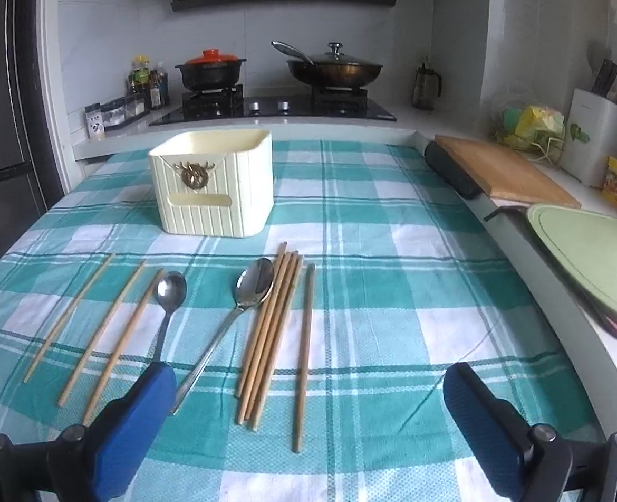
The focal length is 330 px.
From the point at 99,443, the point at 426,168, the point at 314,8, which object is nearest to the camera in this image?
the point at 99,443

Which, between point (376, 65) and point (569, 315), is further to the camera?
point (376, 65)

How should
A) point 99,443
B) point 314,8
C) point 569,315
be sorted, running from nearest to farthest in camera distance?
point 99,443 → point 569,315 → point 314,8

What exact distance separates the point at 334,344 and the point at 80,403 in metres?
0.256

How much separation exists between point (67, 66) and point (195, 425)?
42.20 inches

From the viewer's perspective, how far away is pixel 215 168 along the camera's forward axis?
0.394 m

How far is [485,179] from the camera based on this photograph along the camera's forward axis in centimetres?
46.3

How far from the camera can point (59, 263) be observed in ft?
1.305

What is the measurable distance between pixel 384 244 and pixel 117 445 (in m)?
0.414

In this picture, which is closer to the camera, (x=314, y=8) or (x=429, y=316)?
(x=429, y=316)

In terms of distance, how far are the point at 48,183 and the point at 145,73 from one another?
60.0 cm

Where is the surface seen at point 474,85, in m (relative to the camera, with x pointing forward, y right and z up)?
(0.833, 0.522, 0.529)

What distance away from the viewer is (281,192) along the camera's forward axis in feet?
1.897

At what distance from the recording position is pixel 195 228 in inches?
17.78

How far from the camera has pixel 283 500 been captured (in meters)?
0.176

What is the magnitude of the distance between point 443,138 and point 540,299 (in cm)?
47.3

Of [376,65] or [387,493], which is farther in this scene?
[376,65]

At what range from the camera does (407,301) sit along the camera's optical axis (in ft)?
1.148

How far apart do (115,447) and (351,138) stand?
0.848m

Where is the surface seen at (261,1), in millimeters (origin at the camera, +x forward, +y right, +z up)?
(1039, -190, 1033)

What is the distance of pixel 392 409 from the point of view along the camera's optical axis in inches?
9.48

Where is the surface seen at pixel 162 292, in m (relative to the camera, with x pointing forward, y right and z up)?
(0.336, -0.164, -0.045)

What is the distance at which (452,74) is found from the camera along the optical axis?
3.169 ft
